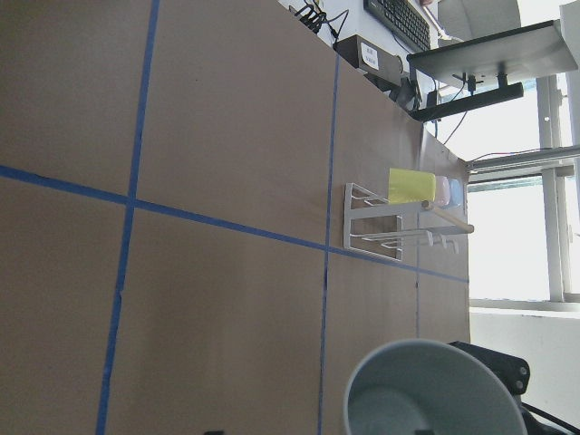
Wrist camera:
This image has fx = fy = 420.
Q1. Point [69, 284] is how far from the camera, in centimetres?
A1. 43 cm

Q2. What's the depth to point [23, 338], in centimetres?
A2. 40 cm

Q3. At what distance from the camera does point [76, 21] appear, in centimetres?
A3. 46 cm

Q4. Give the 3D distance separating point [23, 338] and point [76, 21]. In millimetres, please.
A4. 333 mm

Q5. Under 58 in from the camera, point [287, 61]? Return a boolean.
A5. True

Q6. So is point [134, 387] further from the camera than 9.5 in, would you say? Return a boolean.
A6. True

